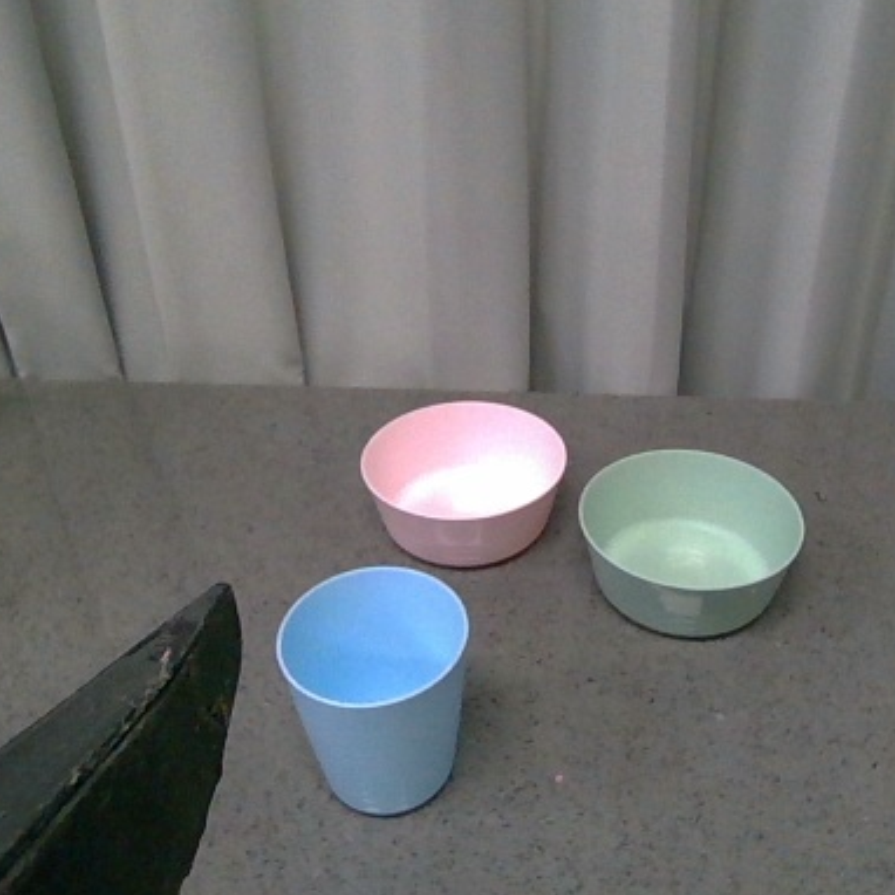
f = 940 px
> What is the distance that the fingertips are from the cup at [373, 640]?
33.5 centimetres
